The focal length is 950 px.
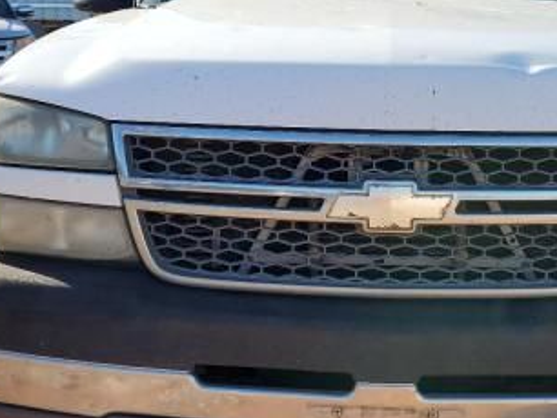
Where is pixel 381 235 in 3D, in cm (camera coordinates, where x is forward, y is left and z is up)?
(206, -23, -6)

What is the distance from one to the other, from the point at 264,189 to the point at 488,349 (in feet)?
1.93

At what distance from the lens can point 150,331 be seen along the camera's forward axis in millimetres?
2071

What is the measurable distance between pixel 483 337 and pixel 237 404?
546 mm

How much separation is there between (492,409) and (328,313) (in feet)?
1.34

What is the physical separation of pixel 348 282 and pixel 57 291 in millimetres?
638

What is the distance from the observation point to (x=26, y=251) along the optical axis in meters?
2.26

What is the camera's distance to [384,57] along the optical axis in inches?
85.1

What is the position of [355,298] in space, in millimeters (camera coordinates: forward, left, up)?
(2078, -170, -198)

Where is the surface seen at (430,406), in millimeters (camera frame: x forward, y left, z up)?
(2008, -325, -422)

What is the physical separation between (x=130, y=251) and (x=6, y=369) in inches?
14.8

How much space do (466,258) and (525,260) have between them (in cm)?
13

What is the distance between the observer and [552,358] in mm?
1974

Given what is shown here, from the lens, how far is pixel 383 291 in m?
2.06

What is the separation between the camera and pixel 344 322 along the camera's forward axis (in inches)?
79.2

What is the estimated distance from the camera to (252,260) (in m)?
2.13

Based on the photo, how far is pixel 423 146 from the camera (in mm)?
2010

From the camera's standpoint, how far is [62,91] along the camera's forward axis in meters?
2.21
